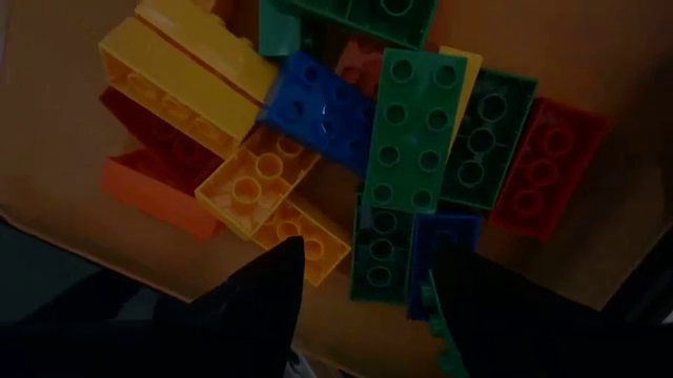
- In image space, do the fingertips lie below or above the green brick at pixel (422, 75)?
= below
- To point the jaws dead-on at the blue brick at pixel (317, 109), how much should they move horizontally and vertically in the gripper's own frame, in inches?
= 0.8 to the left / 1.4 up
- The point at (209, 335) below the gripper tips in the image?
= yes
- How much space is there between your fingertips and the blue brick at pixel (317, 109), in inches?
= 2.7
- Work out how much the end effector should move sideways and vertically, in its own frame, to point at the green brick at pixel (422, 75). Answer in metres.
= 0.021 to the right / 0.051 up
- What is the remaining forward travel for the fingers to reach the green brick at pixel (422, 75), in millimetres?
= 41
